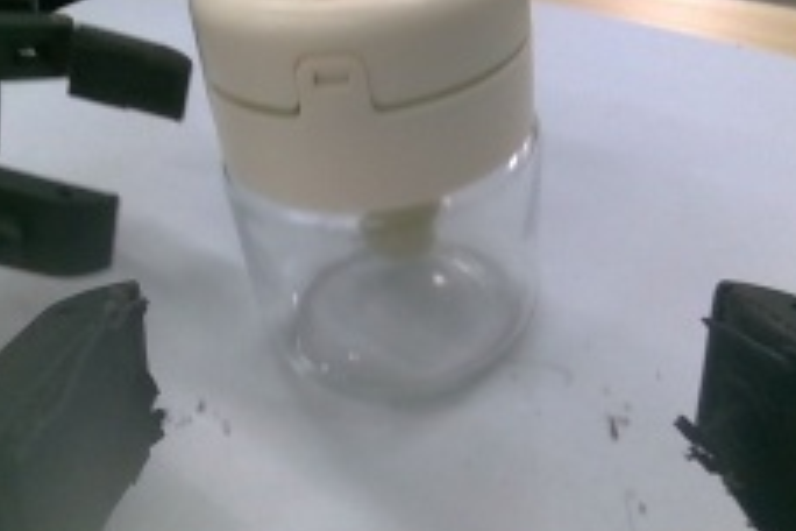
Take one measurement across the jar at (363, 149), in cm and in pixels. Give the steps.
Actual span ≈ 7.4 cm
Edges: (224, 159), (534, 137)
Span in the image = √((534 - 224)² + (159 - 137)²) = 311 px
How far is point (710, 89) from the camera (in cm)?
32.4
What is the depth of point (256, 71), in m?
0.156
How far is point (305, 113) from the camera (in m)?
0.157
